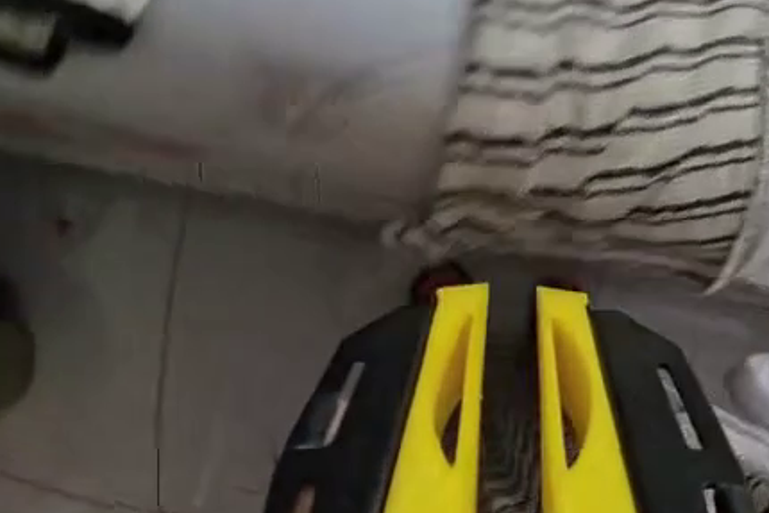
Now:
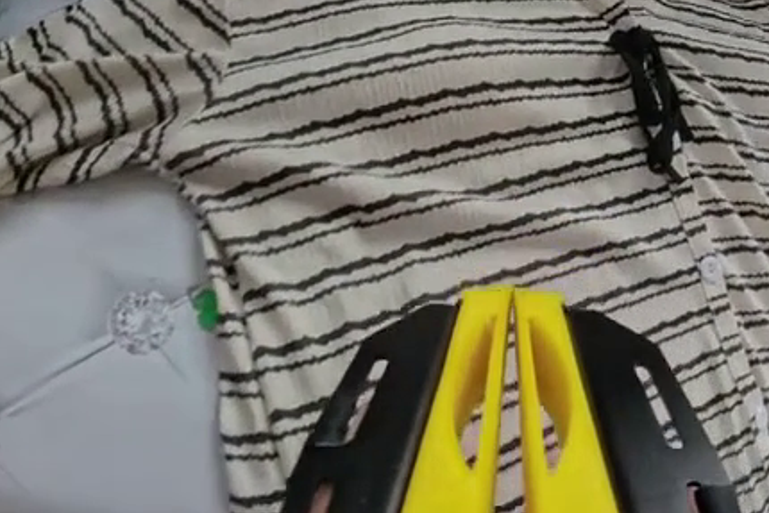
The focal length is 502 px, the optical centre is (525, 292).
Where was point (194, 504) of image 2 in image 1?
[364, 1]
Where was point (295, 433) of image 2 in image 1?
out of view
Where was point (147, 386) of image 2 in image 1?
out of view
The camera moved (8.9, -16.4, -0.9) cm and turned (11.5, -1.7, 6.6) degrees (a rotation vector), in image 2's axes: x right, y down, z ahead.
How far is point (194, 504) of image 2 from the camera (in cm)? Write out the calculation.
Same point in image 1: (364, 1)
Lens distortion: too large to triangulate
Depth by eye ≈ 19.1 cm
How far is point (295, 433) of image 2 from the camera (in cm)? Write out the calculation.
Same point in image 1: out of view, so can't triangulate
Depth by eye ≈ 21.1 cm
